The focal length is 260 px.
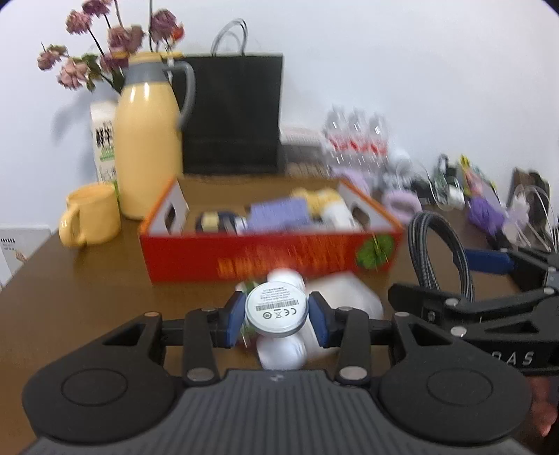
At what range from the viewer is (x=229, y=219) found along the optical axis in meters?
0.377

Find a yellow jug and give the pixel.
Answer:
(149, 150)

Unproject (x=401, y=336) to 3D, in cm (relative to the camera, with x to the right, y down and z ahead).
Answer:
(4.2, 3.5, 7.7)

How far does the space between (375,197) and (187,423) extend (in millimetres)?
690

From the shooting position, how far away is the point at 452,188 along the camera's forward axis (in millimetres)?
689

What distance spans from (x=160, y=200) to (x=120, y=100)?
0.226 m

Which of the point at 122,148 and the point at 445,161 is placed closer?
the point at 122,148

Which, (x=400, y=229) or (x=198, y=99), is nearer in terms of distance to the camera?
(x=400, y=229)

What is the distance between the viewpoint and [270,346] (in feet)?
0.655

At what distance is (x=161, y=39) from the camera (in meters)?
0.374

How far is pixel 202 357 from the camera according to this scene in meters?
0.067

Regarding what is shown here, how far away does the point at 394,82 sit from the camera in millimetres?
615

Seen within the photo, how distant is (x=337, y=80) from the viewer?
23.88 inches

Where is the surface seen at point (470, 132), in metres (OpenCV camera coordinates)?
(0.689, -0.364, 0.698)

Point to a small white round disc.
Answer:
[276,310]

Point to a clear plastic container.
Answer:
(346, 301)

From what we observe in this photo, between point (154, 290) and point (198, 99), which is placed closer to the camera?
point (154, 290)

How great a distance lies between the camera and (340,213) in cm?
40.8

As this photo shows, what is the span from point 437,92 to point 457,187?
0.323 metres

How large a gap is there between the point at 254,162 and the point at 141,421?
1.895 ft

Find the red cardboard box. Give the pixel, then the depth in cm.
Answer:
[266, 257], 29.5 cm
